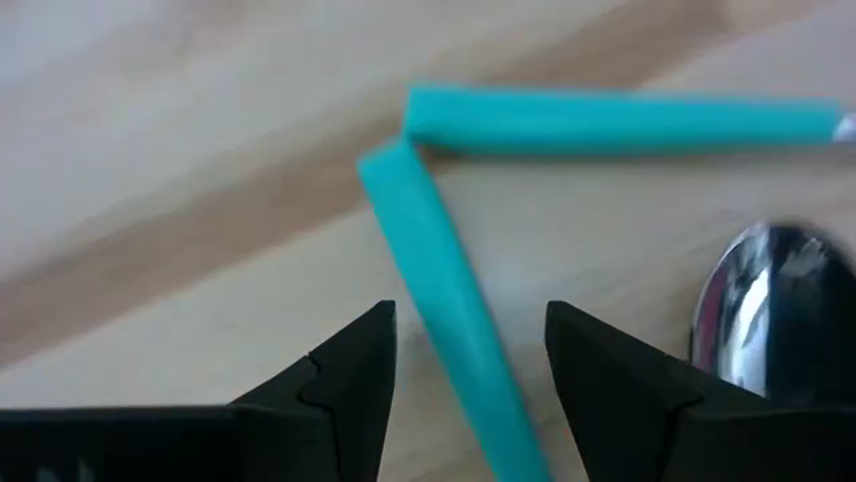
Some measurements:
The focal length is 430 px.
### Can you confirm the jaws are lined up with the teal handle near (x=399, y=186) to within 5 cm? True or false?
true

